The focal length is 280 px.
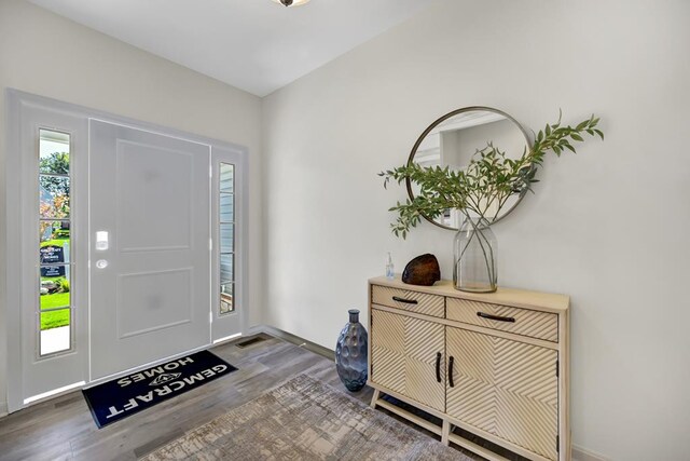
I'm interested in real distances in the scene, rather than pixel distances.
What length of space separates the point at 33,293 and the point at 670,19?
399 cm

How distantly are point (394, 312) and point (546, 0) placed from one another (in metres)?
2.00

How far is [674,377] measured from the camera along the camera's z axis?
1.28m

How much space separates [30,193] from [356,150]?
2.38m

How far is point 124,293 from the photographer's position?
243cm

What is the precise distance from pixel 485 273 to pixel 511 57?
1.29m

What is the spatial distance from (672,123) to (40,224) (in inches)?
148

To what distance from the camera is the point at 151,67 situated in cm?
253

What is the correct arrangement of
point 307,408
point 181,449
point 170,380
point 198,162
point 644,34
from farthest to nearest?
point 198,162 > point 170,380 > point 307,408 > point 181,449 > point 644,34

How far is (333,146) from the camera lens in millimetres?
2643

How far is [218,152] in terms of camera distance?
3.04m

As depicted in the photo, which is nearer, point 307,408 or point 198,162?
point 307,408

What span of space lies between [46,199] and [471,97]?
3068mm

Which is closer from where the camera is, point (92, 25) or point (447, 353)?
point (447, 353)

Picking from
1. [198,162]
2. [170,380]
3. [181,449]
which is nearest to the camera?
[181,449]

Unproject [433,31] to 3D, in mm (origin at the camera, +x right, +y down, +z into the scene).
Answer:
(629, -1402, 2008)

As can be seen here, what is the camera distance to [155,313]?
261 cm

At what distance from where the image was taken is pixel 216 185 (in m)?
3.01

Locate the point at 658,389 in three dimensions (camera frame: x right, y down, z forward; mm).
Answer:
(1443, 730, 1309)

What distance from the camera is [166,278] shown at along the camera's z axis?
2.68 metres

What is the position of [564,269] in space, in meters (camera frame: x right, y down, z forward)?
(1.18, 0.21, 1.53)

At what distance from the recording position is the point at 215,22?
7.07ft

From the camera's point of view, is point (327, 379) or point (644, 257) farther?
point (327, 379)
